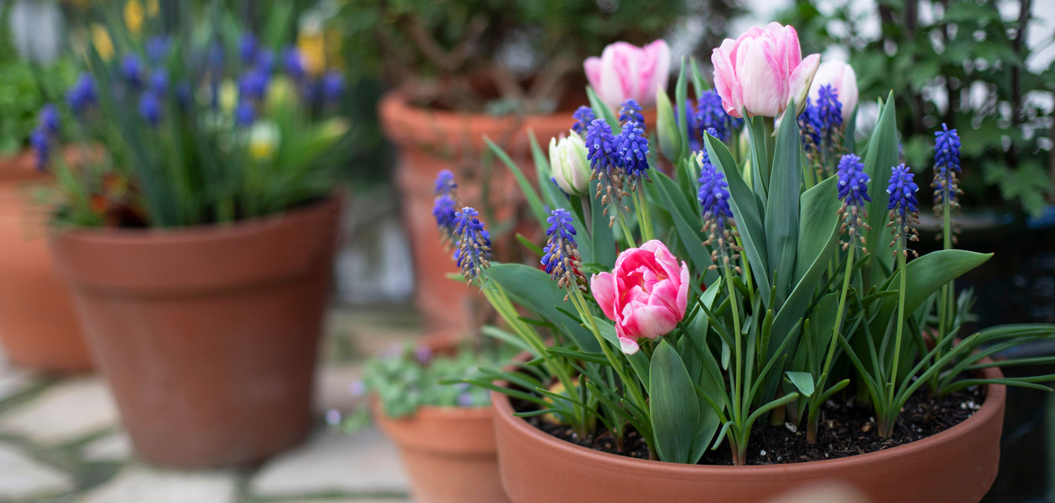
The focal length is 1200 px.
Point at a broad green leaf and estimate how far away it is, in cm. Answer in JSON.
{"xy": [783, 208], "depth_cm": 84.0}
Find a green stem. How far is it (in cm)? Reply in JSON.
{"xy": [831, 350], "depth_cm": 83.9}
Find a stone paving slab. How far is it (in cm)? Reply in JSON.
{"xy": [333, 467], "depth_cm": 160.9}
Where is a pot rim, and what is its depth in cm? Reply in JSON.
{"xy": [773, 468], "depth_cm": 79.2}
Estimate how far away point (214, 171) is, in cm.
159.9
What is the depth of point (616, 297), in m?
0.793
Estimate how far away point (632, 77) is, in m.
0.973
